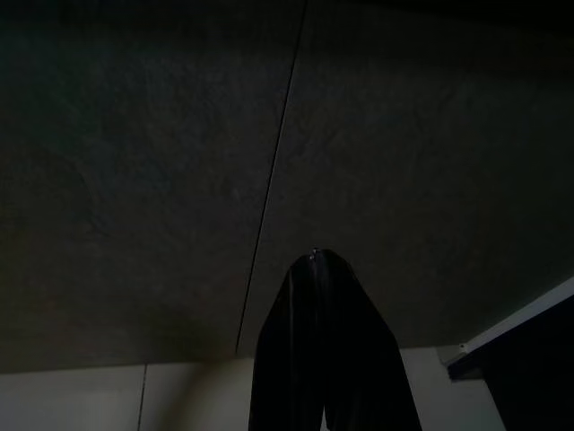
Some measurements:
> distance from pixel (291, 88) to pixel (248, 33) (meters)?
roughly 0.051 m
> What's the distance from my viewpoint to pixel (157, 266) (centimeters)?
About 43.6 cm from the camera.
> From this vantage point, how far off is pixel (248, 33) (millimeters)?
Somewhere near 233 mm.
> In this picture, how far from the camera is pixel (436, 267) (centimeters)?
Its depth is about 52.4 cm.
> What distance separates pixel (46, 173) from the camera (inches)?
11.9 in or so.
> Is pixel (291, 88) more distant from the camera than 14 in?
No
